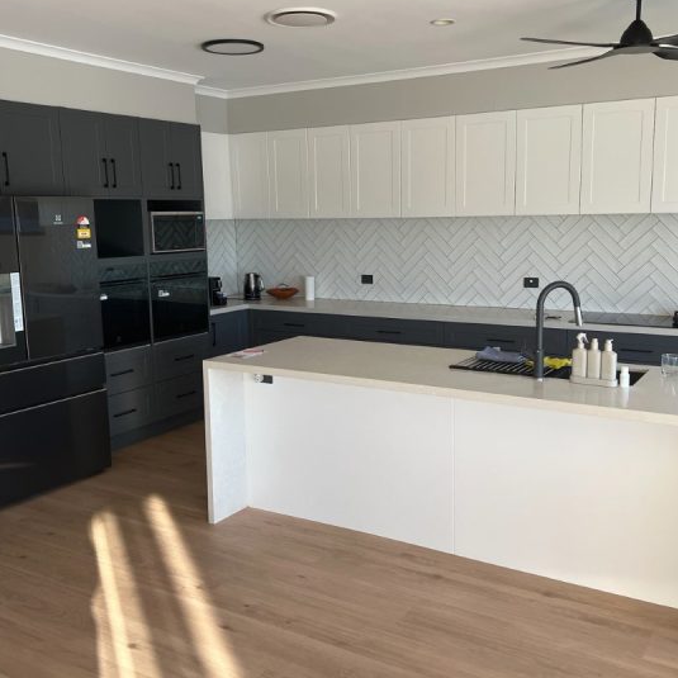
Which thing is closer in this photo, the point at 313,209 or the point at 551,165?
the point at 551,165

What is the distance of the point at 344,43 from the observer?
178 inches

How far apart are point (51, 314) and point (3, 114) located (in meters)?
1.16

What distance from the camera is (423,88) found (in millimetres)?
5400

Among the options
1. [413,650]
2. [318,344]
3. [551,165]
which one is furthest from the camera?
[551,165]

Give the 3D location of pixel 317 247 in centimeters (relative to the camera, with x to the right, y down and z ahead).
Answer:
(-19, -79, 648)

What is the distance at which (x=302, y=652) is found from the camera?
2.75 m

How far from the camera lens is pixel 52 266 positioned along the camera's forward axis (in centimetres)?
429

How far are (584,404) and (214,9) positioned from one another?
2618mm

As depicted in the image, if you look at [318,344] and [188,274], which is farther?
[188,274]

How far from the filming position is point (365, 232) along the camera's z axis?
622cm

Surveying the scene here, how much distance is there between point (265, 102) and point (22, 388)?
124 inches

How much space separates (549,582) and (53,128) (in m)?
3.75

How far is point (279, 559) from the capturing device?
3.47 m

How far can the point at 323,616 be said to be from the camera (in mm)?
2988

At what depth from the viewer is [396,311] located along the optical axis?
5.69m

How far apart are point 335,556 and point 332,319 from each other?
263 centimetres

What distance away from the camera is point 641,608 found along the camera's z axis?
2.99 metres

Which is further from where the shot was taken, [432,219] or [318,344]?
[432,219]

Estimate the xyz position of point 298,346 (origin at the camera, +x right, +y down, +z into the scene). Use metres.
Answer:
(-0.22, 0.04, 4.04)

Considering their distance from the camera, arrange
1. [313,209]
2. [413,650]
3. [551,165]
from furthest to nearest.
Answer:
1. [313,209]
2. [551,165]
3. [413,650]

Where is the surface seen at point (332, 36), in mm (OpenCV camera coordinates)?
(-37, -1759, 4331)

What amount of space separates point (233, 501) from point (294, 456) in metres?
0.43
